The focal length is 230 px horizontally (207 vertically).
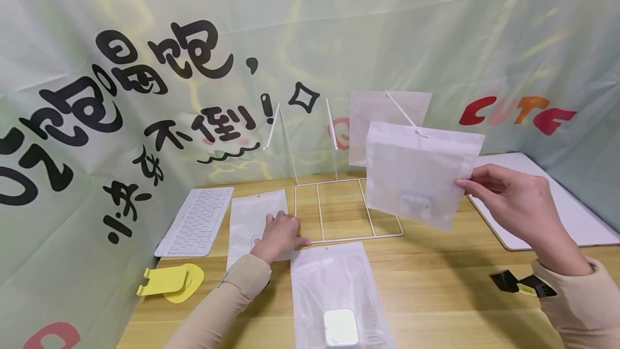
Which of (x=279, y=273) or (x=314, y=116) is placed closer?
(x=279, y=273)

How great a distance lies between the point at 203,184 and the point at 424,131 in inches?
26.02

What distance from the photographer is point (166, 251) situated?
0.576 meters

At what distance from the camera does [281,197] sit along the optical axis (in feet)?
2.159

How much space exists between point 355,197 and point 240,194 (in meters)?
0.342

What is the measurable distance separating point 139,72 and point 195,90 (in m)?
0.109

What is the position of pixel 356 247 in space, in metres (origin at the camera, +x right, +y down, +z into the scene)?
(0.113, 0.182, 0.511)

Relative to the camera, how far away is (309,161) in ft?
2.151

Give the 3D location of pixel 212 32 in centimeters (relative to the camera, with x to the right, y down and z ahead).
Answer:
(-16.1, -27.1, 39.2)

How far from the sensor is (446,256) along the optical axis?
1.542 ft

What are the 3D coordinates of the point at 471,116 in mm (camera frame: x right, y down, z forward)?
(395, -153, 541)

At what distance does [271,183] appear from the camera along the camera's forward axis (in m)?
0.718

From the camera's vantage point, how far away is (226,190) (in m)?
0.712

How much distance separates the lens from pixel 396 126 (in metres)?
0.371

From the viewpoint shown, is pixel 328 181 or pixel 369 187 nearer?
pixel 369 187

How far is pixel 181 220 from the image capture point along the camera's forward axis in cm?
64.8

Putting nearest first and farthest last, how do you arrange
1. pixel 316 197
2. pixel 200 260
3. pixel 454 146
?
1. pixel 454 146
2. pixel 200 260
3. pixel 316 197

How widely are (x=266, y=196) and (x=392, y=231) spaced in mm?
355

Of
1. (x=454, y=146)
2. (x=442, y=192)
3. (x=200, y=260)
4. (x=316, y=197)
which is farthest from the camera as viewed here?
(x=316, y=197)

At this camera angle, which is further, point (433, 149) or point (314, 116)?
point (314, 116)

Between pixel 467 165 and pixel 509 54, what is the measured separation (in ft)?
1.039

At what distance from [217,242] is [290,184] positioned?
26.5 centimetres

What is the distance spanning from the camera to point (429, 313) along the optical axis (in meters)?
0.400
